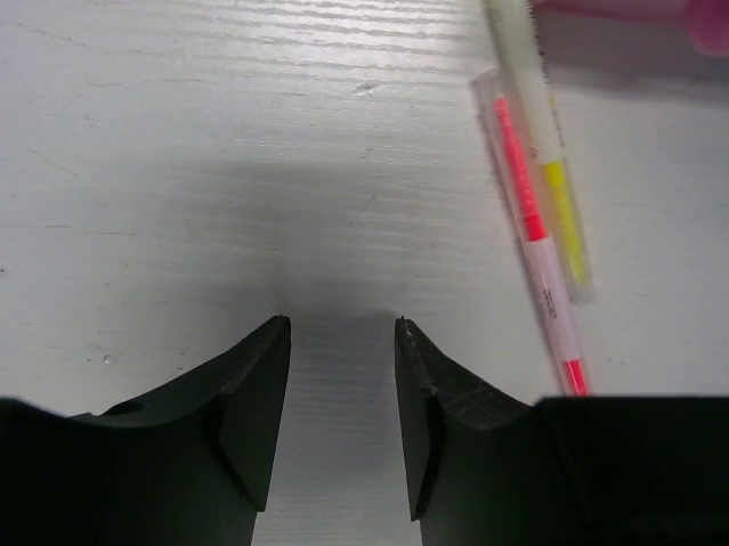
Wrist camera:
Prompt: Tell me how far into the scene the spot at 333,60 sits, measured from the camera.
Options: 0.130 m | 0.299 m | 0.197 m | 0.454 m
Response: 0.130 m

Prompt: From the camera's viewpoint, is the spot at 329,439 closer in than the spot at 102,111?
Options: No | Yes
Response: No

Prompt: The spot at 725,364 — depth?
Options: 0.110 m | 0.178 m
Response: 0.178 m

